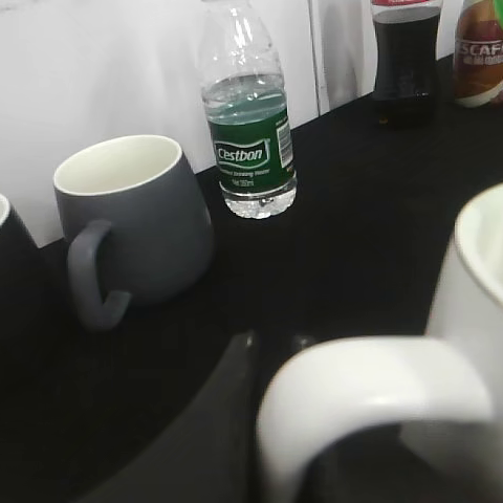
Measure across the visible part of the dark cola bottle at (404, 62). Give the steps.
Physical size ≈ 4.8 cm
Edge pixels: (377, 62), (436, 62)
Apparent size = 436 - 377 = 59 px
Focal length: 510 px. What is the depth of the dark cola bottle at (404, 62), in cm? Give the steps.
Distance = focal length * physical size / apparent size = 510 * 4.8 / 59 = 41.5 cm
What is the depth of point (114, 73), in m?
0.395
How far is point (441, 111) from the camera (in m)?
0.478
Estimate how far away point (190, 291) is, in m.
0.314
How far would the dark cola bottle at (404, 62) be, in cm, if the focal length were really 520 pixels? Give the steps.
Distance = focal length * physical size / apparent size = 520 * 4.8 / 59 = 42.3 cm
